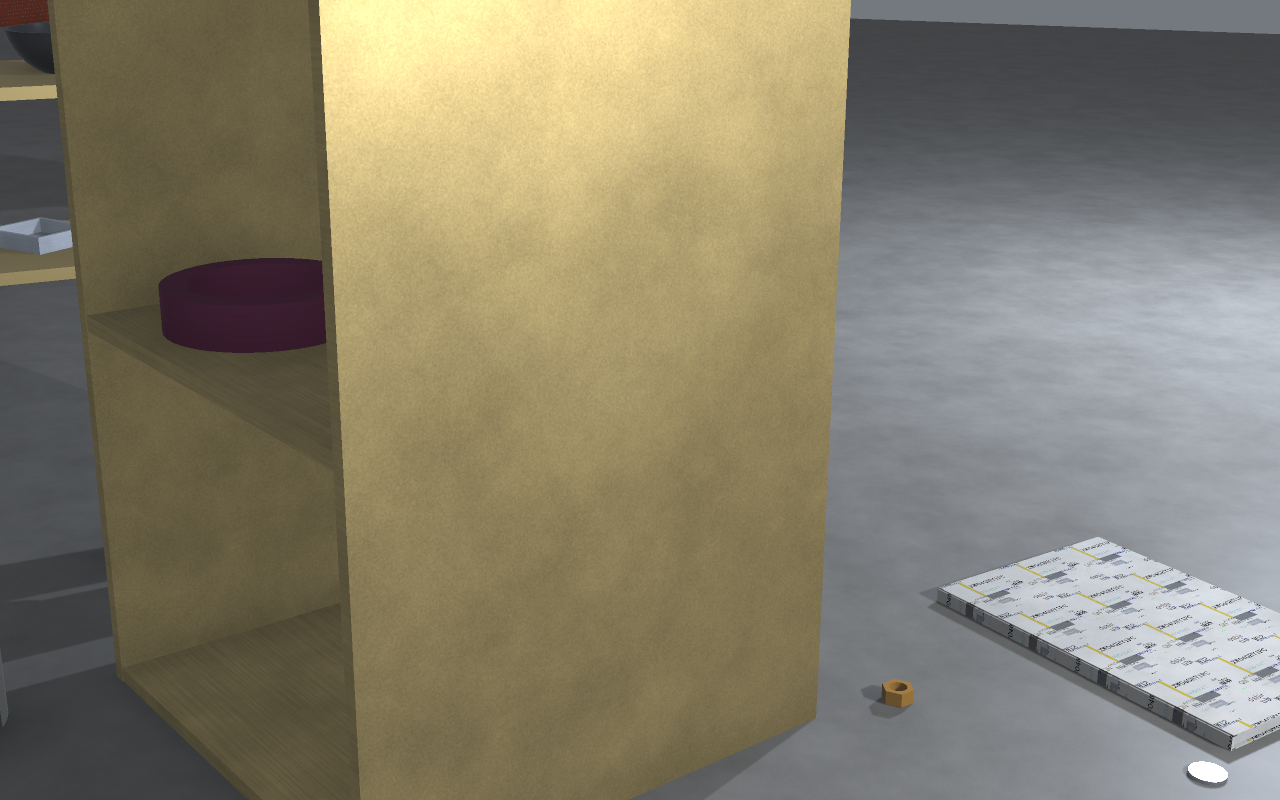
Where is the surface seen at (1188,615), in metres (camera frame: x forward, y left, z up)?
(0.998, -0.339, -0.133)

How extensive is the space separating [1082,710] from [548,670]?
12.96 inches

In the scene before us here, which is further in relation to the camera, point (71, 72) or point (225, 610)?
point (225, 610)

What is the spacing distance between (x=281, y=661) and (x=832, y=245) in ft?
1.311

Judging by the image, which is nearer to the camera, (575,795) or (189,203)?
(575,795)

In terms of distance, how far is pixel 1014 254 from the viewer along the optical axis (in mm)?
1974

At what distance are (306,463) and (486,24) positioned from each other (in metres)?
0.396

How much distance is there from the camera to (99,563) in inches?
42.51

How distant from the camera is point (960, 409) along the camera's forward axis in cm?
140.5

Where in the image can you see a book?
[1140, 634]

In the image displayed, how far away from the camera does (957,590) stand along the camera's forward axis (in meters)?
1.030

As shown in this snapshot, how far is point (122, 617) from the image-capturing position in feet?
2.998

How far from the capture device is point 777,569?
33.08 inches

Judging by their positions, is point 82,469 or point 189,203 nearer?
point 189,203

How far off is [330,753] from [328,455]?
9.32 inches

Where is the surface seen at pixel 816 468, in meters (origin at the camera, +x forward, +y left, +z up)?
(0.840, -0.092, -0.036)

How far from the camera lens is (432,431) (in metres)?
0.678

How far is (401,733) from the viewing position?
709mm
